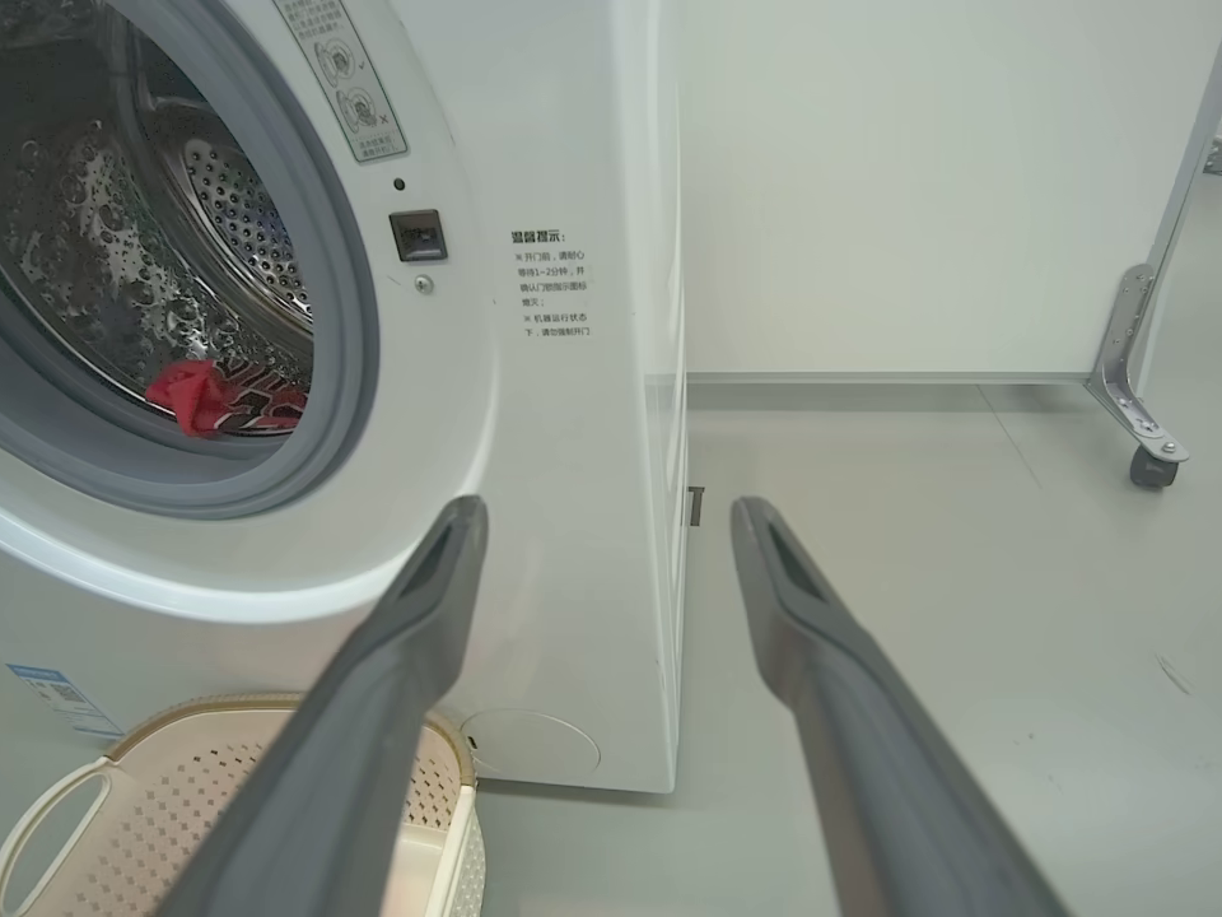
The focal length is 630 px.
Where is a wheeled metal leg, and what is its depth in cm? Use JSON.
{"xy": [1152, 469], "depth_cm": 69.6}
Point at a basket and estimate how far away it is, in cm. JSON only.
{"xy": [168, 774], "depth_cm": 44.2}
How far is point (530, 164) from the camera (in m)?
0.218
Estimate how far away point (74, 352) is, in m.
0.422
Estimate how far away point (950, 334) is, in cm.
80.4
